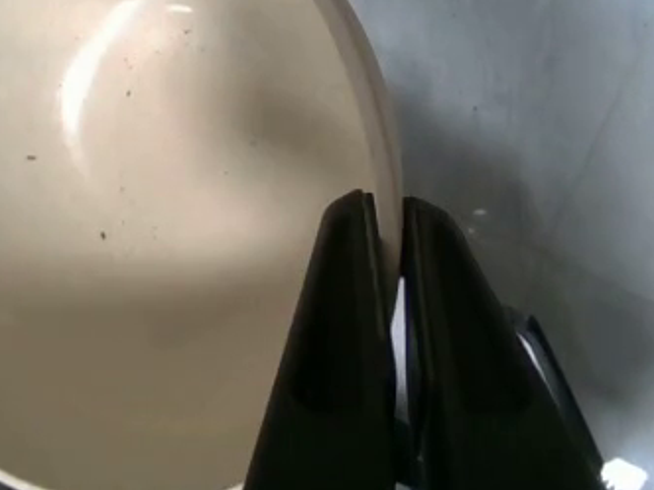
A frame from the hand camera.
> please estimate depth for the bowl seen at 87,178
The distance between the camera and the bowl seen at 87,178 comes out to 20.8 cm.
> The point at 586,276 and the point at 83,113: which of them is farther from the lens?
Of the point at 586,276 and the point at 83,113, the one farther from the camera is the point at 586,276.
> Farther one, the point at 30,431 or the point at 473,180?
Seen from the camera, of the point at 30,431 and the point at 473,180 the further one is the point at 473,180.
